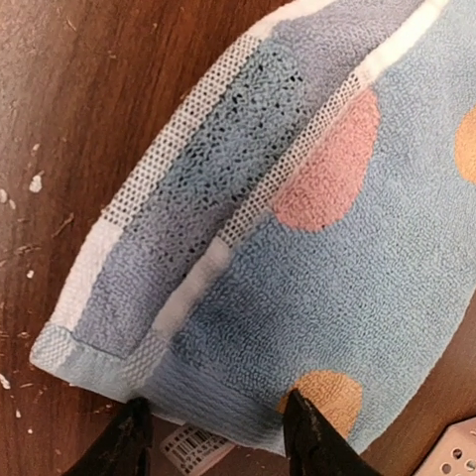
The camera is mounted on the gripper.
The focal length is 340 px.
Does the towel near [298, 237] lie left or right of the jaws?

right

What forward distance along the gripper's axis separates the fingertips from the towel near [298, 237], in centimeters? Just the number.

1.8

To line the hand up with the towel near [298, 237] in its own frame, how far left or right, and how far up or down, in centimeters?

2.1 right and 5.1 up

